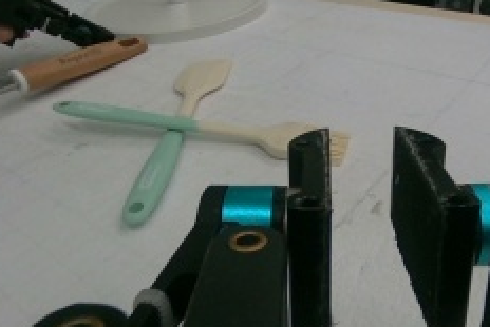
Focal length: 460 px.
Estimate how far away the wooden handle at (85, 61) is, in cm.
39.4
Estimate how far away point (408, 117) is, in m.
0.307
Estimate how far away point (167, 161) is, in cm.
26.8
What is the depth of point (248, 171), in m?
0.265
